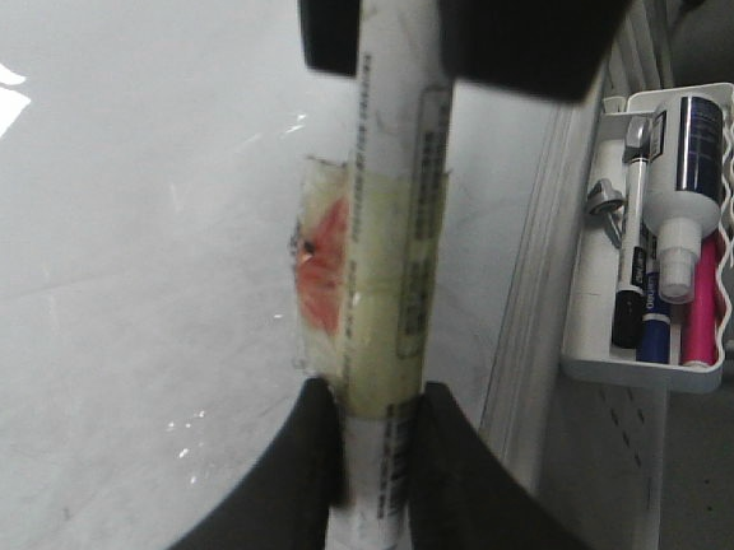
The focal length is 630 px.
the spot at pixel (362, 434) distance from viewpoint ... 4.1 in
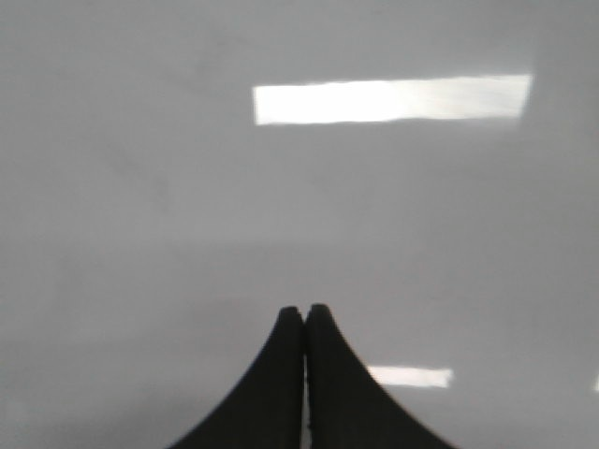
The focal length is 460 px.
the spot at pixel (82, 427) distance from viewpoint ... 6.5 in
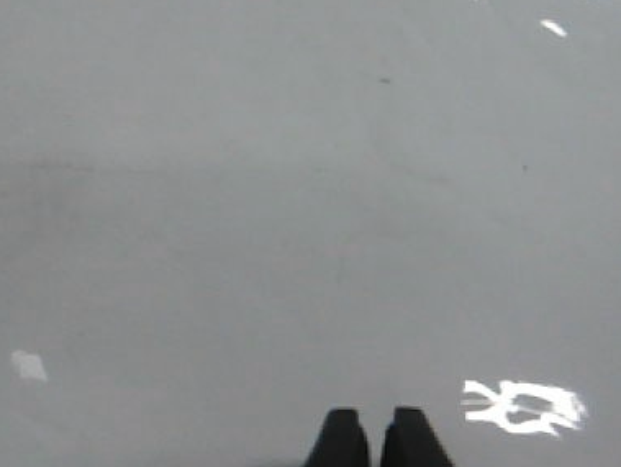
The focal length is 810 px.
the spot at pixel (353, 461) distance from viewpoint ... 3.8 in
